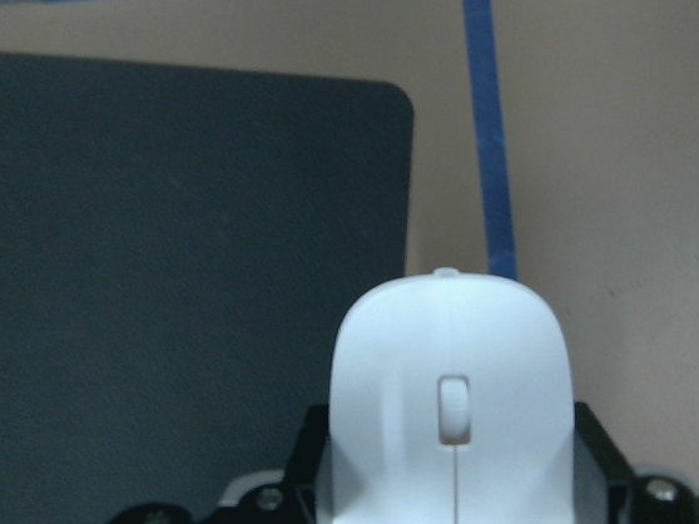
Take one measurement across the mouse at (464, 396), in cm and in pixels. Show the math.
True size ≈ 5.6 cm
Edge pixels: (330, 396), (571, 396)
Size in the image = 571 − 330 = 241 px
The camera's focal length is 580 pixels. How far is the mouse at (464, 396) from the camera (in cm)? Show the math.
Distance from the camera = focal length × true size / size in the image = 580 × 5.6 / 241 = 13.5 cm
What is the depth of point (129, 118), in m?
0.197
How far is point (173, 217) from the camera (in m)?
0.198
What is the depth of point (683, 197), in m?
0.212
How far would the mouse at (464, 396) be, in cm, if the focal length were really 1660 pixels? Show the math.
Distance from the camera = focal length × true size / size in the image = 1660 × 5.6 / 241 = 38.6 cm
